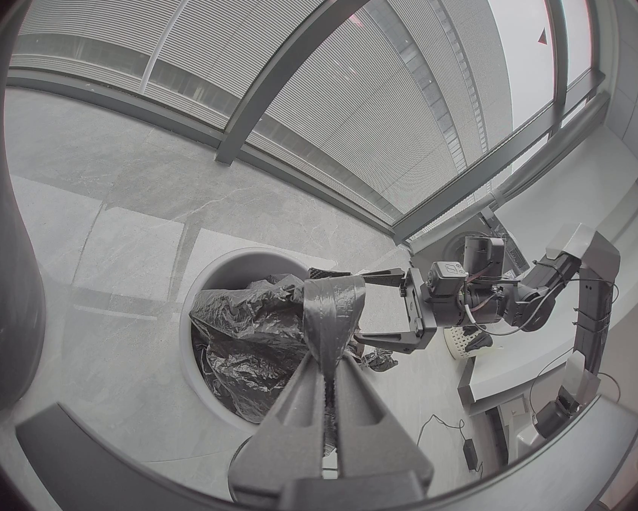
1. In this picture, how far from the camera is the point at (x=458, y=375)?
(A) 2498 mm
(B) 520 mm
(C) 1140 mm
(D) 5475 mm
(C) 1140 mm
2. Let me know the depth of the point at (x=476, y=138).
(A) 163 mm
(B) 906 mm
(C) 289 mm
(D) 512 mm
(B) 906 mm
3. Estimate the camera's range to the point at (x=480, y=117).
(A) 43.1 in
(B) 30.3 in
(B) 30.3 in
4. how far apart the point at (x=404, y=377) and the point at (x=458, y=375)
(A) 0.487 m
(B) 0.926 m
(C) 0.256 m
(B) 0.926 m
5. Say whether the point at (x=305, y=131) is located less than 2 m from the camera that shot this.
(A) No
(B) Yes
(B) Yes
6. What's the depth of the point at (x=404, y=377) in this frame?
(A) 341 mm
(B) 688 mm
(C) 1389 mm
(B) 688 mm
